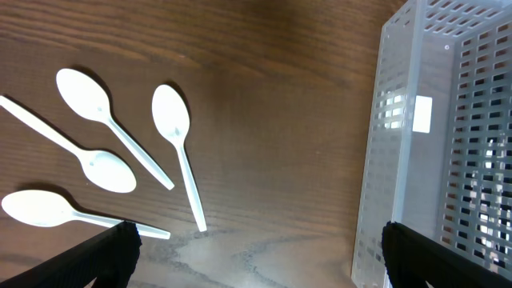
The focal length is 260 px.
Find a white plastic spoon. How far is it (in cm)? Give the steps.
Location: (84, 95)
Edges: (59, 71), (173, 184)
Apparent span = sqrt((173 - 59)^2 + (184 - 71)^2) = 161 px
Actual span ≈ 17.1 cm
Distance from the camera = focal length * actual span / apparent span = 260 * 17.1 / 161 = 27.6 cm
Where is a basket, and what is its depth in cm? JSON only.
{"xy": [436, 188], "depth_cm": 32.7}
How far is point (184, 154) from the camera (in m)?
0.295
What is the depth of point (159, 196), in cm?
29.3
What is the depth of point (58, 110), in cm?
28.2
